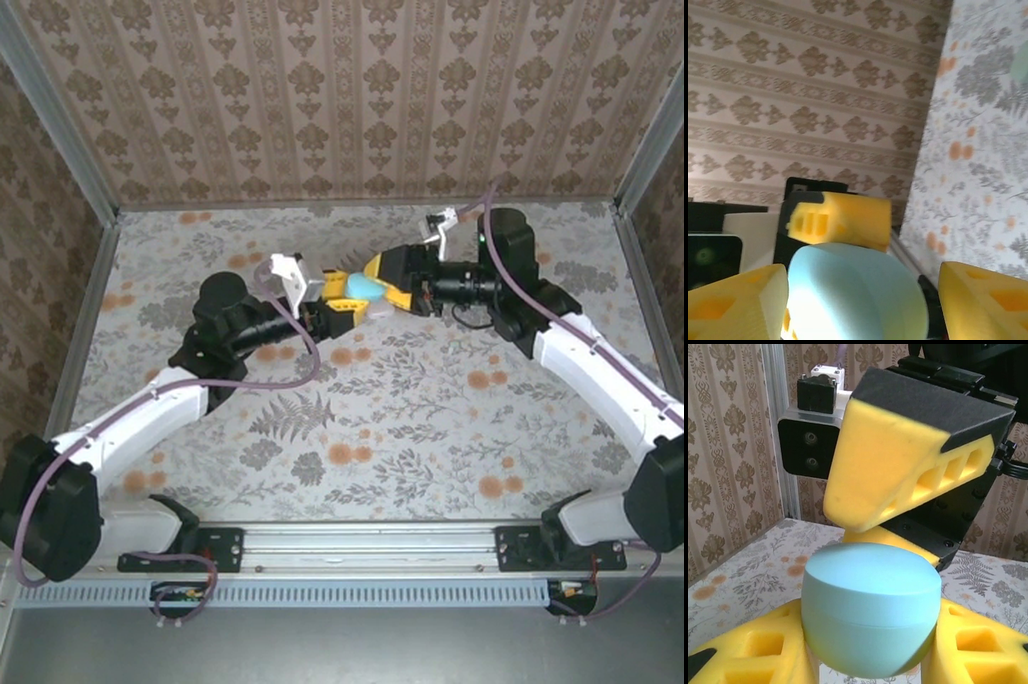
### For the teal charging case at <871, 610> and the surface at <708, 564>, which is farther from the camera?
The surface at <708, 564>.

### What distance is the surface at <731, 387> from the camera at (centimeters)? Round it.
Approx. 63 centimeters.

### Find how much deeper the surface at <1019, 571> is than the surface at <845, 600> in this image. [centimeters] Round it.
Approx. 53 centimeters.

### Camera distance of the surface at <975, 615> (centimeters)? Round it.
Approx. 7 centimeters.

### I want to know how far the surface at <820, 502> is from the camera. [centimeters] Round it.
Approx. 86 centimeters.

### Along the viewing direction, how far away is the surface at <1005, 534> (centimeters)? Round it.
Approx. 68 centimeters.

